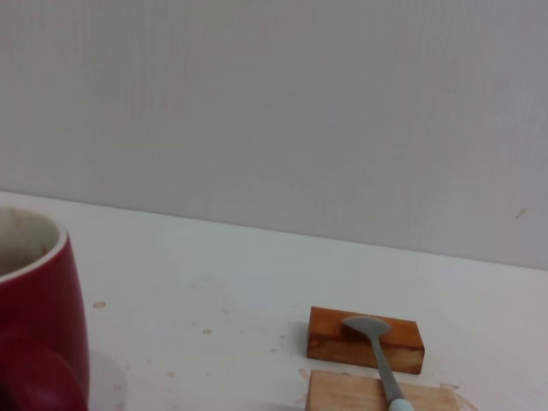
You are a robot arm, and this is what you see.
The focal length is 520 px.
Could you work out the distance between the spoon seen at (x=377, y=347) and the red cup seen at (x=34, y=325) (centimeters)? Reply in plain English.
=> Roughly 16.8 centimeters.
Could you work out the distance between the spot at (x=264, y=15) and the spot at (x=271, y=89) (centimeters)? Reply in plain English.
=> Roughly 5.2 centimeters.
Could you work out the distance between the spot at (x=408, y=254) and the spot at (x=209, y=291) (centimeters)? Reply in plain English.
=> Roughly 18.0 centimeters.
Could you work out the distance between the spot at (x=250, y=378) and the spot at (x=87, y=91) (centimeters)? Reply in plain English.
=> Roughly 27.5 centimeters.
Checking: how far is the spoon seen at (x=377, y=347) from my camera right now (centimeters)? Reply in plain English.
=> It's roughly 26.5 centimeters from the lens.
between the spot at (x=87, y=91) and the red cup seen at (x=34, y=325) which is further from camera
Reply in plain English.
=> The spot at (x=87, y=91) is more distant.
